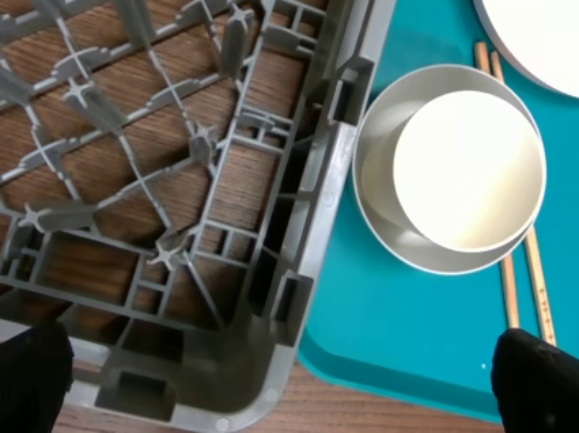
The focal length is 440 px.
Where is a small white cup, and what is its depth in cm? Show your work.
Pixel: (453, 170)
Endpoints: (390, 131), (539, 208)
Apparent size = √((539 − 390)² + (208 − 131)²) = 168 px
True size ≈ 8.0 cm
Distance = focal length × true size / apparent size = 440 × 8.0 / 168 = 21.0 cm
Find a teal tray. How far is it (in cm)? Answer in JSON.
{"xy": [408, 325], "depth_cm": 29.2}
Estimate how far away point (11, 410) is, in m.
0.077
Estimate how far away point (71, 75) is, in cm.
23.7
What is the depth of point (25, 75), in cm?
25.6
